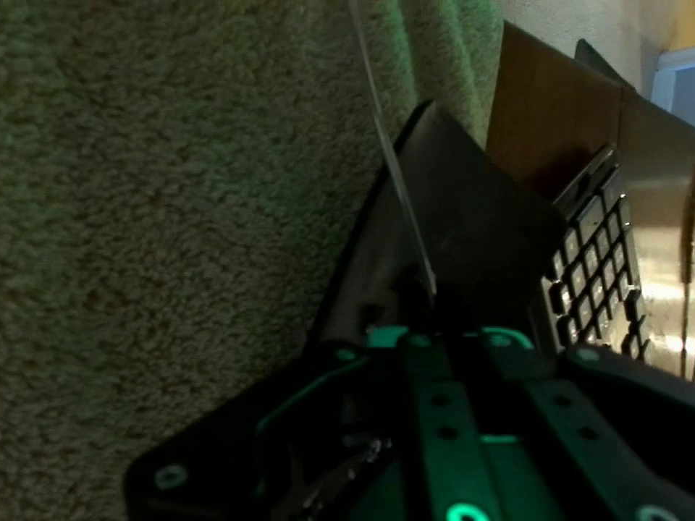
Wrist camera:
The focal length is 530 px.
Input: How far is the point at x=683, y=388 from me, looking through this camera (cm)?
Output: 11.1 cm.
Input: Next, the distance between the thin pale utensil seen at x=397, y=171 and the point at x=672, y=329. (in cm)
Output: 37.1 cm.
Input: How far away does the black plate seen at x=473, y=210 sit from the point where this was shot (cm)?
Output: 19.4 cm.
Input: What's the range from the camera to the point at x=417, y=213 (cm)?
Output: 17.6 cm.
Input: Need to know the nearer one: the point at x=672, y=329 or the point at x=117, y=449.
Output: The point at x=117, y=449.
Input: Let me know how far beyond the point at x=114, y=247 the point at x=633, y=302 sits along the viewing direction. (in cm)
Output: 20.0 cm.
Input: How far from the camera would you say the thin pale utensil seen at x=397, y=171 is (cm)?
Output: 16.2 cm.
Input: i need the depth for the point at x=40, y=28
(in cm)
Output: 11.5 cm.
